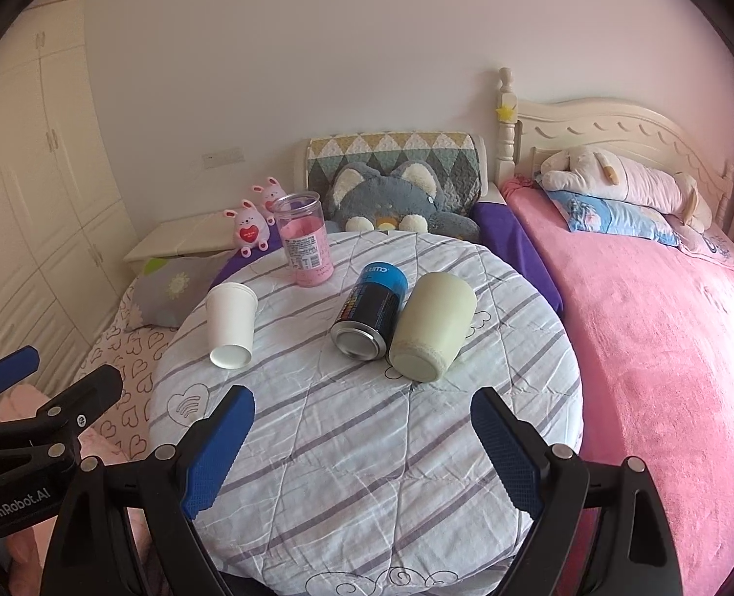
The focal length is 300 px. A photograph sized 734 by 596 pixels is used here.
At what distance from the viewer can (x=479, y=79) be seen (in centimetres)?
93.3

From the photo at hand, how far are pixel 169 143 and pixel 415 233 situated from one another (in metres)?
1.562

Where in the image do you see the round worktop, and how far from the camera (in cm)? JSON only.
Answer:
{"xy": [367, 464], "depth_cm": 24.4}

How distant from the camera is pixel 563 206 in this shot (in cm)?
88.8

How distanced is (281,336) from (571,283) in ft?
2.272

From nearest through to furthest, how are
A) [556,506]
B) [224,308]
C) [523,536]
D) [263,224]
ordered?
[556,506], [523,536], [224,308], [263,224]

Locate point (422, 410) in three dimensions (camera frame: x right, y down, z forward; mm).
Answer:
(56, 112, 283)

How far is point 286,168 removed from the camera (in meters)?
1.323

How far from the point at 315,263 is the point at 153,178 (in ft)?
5.562

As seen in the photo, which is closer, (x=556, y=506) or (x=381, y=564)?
(x=556, y=506)

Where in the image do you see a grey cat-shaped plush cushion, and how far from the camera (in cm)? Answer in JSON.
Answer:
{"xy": [391, 195], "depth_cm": 97.9}

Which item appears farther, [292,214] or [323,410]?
[292,214]

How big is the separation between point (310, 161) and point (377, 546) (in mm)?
1211

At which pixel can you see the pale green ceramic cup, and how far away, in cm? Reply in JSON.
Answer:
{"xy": [435, 327], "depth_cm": 28.9}

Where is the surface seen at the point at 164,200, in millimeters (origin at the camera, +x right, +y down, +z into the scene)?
(-1243, -621, 1489)

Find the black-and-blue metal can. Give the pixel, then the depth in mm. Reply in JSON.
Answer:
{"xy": [371, 312], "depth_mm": 322}

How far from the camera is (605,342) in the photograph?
0.494 metres

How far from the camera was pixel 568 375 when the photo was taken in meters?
0.287

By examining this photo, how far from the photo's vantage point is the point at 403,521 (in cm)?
19.8

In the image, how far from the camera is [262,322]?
0.406 m

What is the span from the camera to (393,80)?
1010mm
